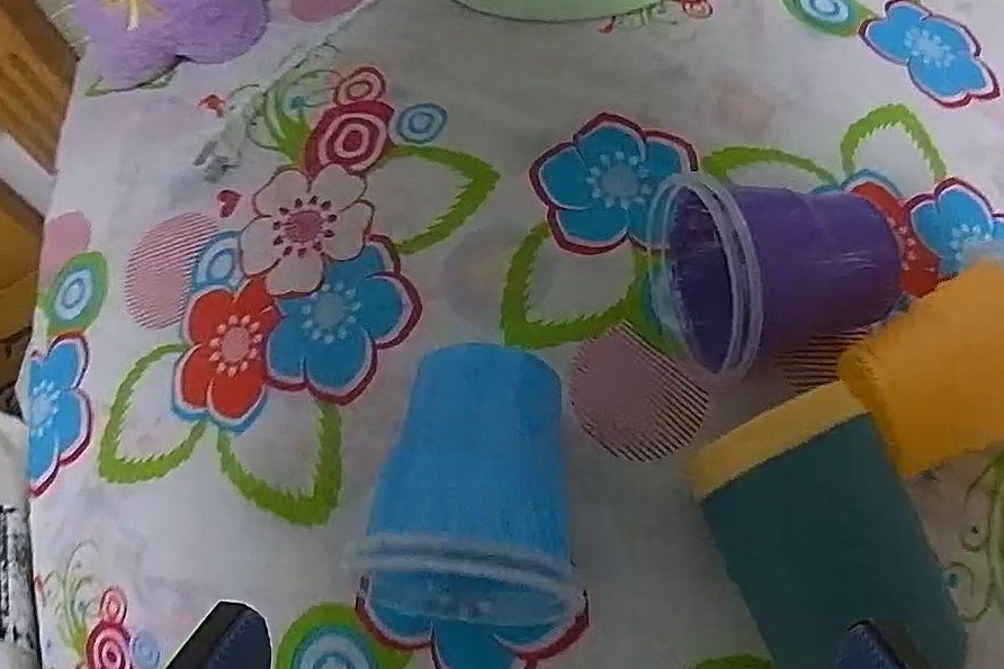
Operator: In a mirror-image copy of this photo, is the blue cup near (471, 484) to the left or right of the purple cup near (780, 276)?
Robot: Right
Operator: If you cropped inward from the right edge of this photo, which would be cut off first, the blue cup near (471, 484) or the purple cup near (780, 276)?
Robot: The purple cup
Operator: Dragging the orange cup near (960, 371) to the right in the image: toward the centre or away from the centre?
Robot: Away from the centre
